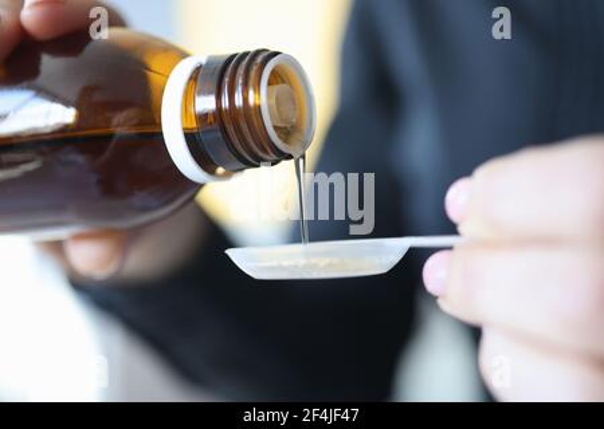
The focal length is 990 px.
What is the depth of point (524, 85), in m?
0.331
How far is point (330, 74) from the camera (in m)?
0.352
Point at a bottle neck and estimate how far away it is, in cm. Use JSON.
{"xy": [247, 111], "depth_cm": 24.7}
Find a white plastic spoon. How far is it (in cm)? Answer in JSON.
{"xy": [330, 258], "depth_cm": 29.6}
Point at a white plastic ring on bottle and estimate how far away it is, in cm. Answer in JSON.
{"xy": [176, 121], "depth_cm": 25.0}
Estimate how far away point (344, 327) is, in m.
0.361
